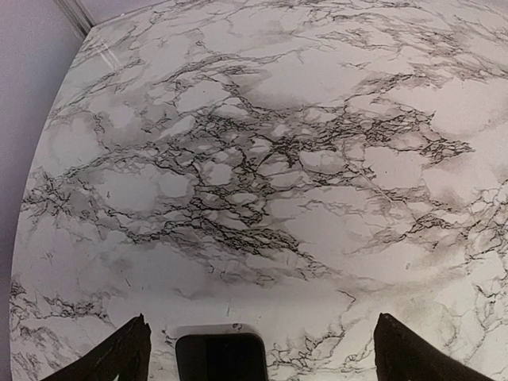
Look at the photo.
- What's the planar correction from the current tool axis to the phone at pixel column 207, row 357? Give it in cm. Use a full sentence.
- Lining up the fingers on the phone at pixel column 207, row 357 means moving them 4.1 centimetres to the left and 10.0 centimetres down.
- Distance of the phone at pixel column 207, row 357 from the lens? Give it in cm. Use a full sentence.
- The phone at pixel column 207, row 357 is at a depth of 17.8 centimetres.
